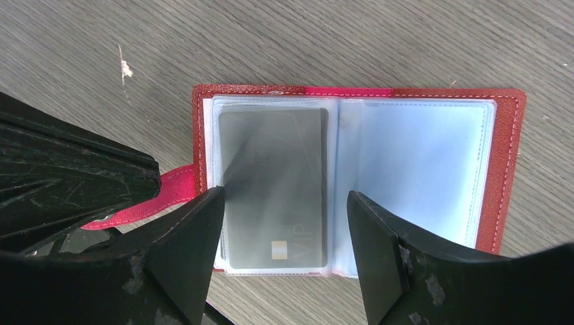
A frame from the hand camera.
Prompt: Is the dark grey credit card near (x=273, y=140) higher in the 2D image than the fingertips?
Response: Yes.

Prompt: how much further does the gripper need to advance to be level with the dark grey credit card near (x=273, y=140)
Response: 21 mm.

